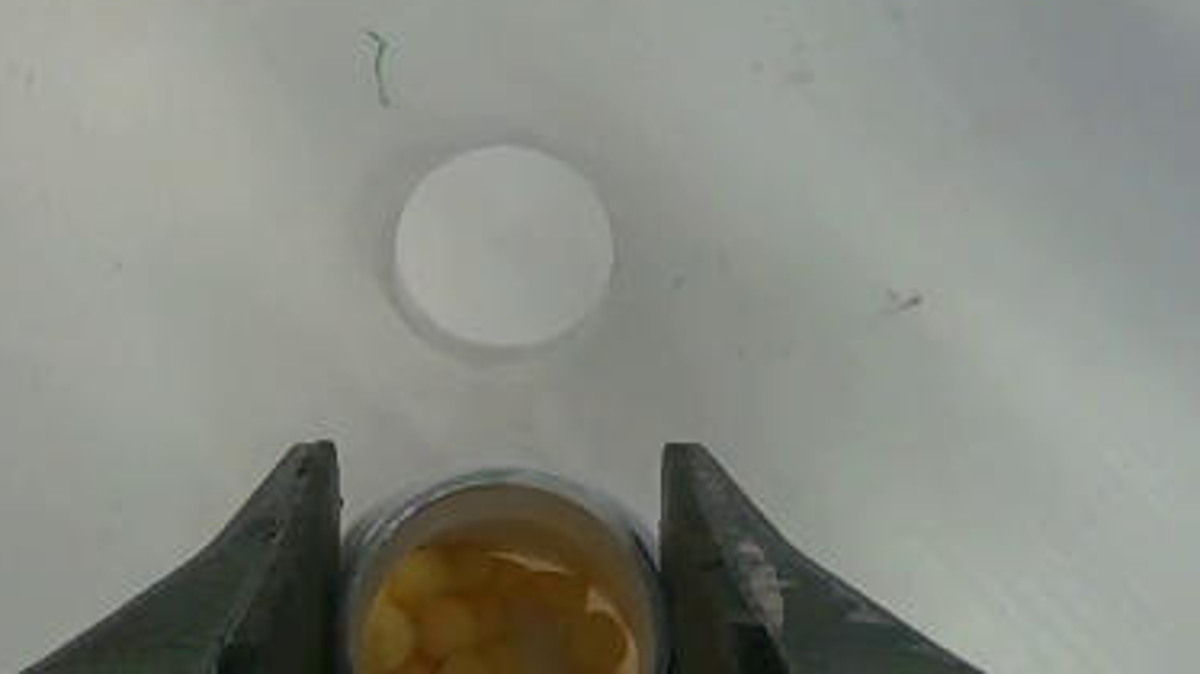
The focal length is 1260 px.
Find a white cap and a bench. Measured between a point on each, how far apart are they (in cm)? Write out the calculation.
White cap: pixel (508, 248), depth ≈ 22.3 cm
Bench: pixel (1086, 30), depth ≈ 25.6 cm
Offset across the image ≈ 12.7 cm
Depth offset = 25.6 - 22.3 = 3.3 cm
Straight-line distance = √(offset across the image² + depth offset²) = √(12.7² + 3.3²) = 13.1 cm
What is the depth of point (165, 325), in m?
0.224
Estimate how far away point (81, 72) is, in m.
0.240
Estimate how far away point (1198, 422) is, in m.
0.229
